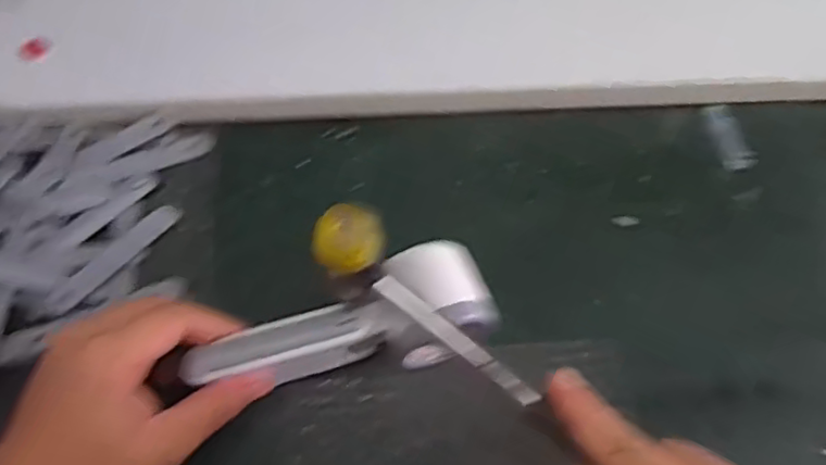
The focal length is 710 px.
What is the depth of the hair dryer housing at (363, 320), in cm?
39.3
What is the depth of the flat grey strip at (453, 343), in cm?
33.6
